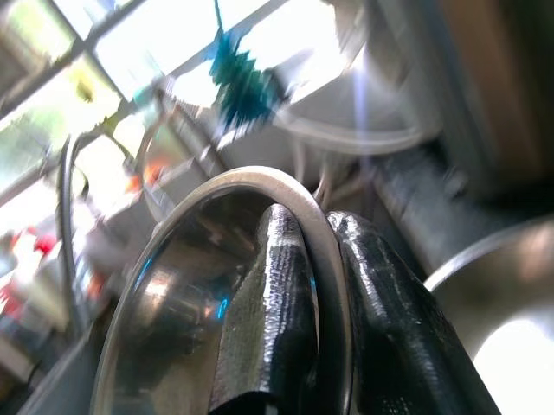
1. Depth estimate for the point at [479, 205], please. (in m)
0.293 metres.
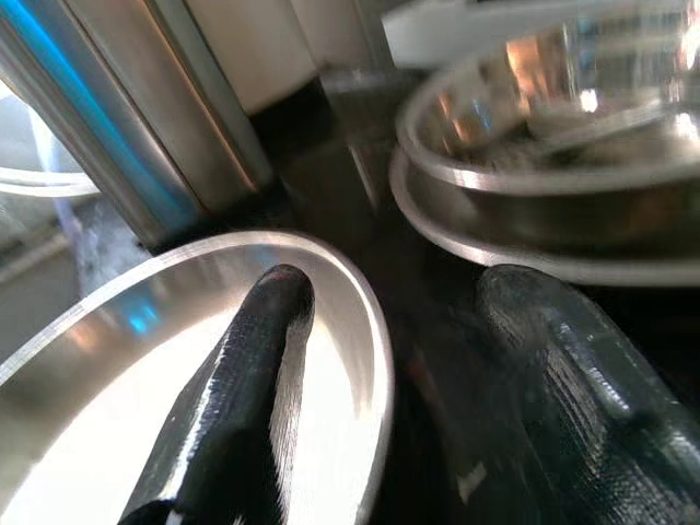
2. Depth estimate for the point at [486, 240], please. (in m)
0.156 metres.
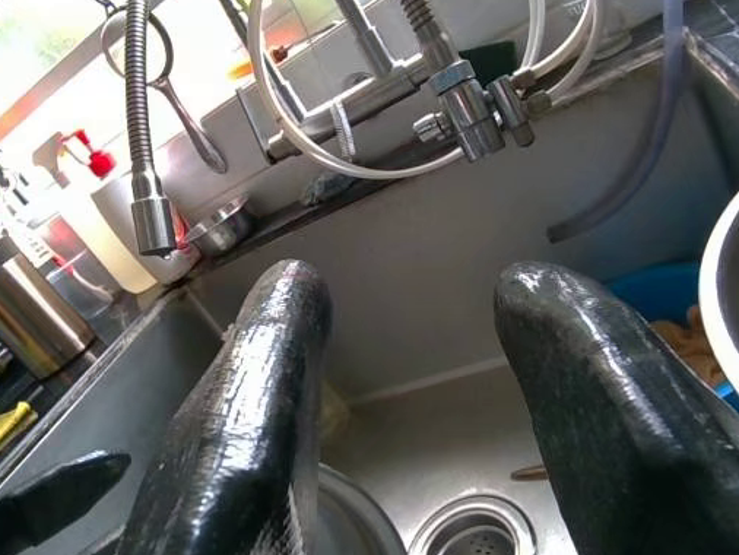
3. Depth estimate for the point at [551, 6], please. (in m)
0.441 metres.
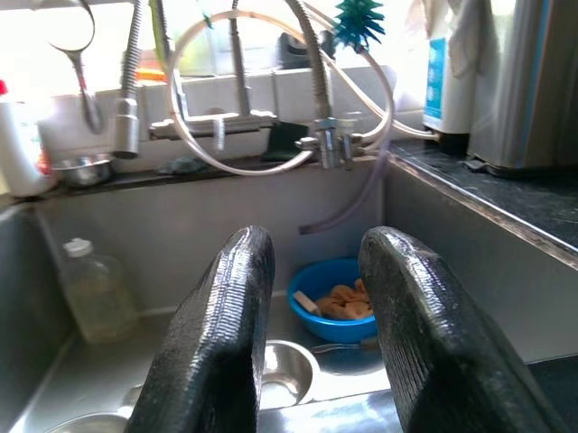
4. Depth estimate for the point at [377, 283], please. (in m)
0.089 metres.
